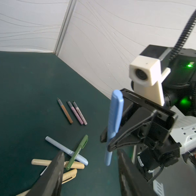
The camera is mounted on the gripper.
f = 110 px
how far forward along the gripper's pointing direction is the blue pen located at [114, 121] relative to the finger tips
Answer:
roughly 0.047 metres
Which way is the blue pen located at [114, 121] from the fingertips, left or right, and how far?
Answer:
0.032 metres right
